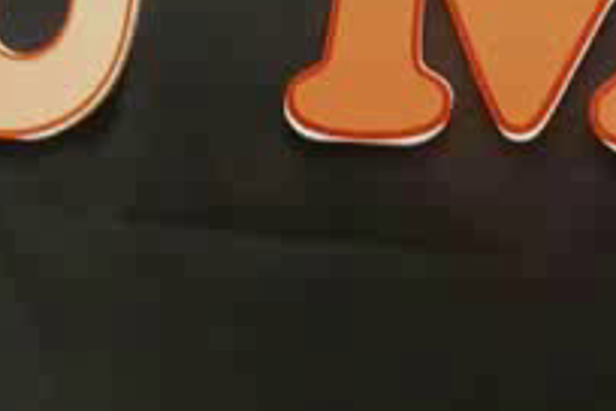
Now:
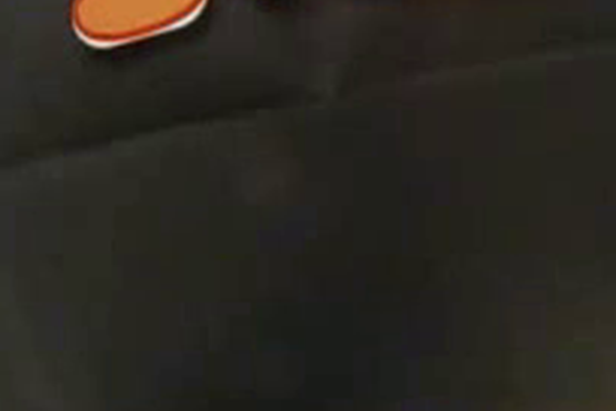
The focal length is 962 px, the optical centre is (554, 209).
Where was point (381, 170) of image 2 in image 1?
[570, 343]
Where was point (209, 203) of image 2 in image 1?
[370, 327]
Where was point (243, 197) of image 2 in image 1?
[410, 331]
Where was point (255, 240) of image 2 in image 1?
[407, 376]
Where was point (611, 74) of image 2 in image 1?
out of view
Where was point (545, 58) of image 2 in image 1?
out of view
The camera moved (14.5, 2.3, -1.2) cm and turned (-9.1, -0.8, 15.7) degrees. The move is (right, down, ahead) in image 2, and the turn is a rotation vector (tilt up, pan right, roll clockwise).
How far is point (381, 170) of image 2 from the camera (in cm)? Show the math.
Same point in image 1: (570, 343)
Lens distortion: too large to triangulate
Depth by eye ≈ 62.6 cm
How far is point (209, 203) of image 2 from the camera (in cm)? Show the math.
Same point in image 1: (370, 327)
Lens distortion: too large to triangulate
Depth by eye ≈ 65.0 cm
